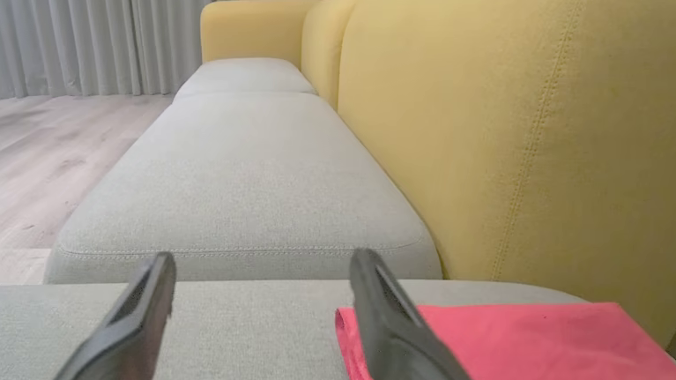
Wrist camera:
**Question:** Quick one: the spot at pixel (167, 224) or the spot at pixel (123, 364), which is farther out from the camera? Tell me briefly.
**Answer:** The spot at pixel (167, 224) sits farther back.

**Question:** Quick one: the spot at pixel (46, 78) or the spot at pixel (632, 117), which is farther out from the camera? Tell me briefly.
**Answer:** The spot at pixel (46, 78) sits farther back.

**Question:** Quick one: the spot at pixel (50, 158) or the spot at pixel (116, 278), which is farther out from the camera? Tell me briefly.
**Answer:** The spot at pixel (50, 158) sits farther back.

